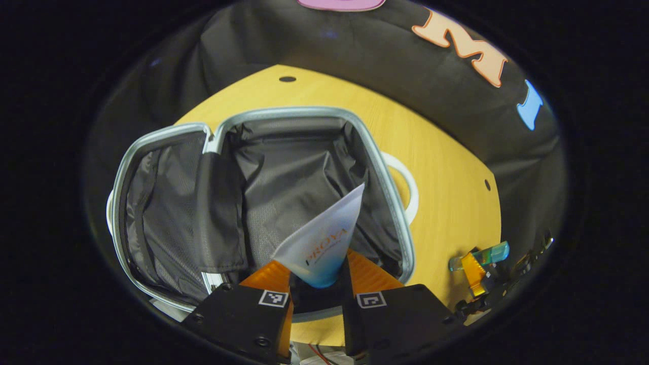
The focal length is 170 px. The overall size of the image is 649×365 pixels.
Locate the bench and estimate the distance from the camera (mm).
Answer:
[446, 203], 305 mm

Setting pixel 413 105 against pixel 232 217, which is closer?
pixel 232 217

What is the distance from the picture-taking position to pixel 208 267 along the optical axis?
0.104 metres

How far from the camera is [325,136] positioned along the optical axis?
269 mm

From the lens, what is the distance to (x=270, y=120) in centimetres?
21.7

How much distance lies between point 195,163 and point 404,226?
296 mm

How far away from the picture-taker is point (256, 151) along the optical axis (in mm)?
233

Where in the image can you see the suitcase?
(167, 203)

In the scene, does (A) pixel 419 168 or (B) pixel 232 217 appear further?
(A) pixel 419 168

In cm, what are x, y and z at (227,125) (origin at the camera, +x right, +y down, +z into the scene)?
(-13.6, -9.3, 18.5)

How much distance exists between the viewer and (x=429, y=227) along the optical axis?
265 millimetres

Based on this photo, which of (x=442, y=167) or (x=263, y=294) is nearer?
(x=263, y=294)

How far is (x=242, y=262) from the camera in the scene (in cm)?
14.6

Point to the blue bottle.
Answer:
(487, 253)

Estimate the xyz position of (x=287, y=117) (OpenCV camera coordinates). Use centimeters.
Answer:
(-5.7, -11.6, 22.6)

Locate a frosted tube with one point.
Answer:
(324, 238)

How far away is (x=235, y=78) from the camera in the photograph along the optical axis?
0.520 m

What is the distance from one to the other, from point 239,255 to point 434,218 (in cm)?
35.3

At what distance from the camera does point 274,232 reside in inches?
7.79

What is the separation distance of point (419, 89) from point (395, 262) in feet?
1.750

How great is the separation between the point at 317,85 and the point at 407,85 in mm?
286
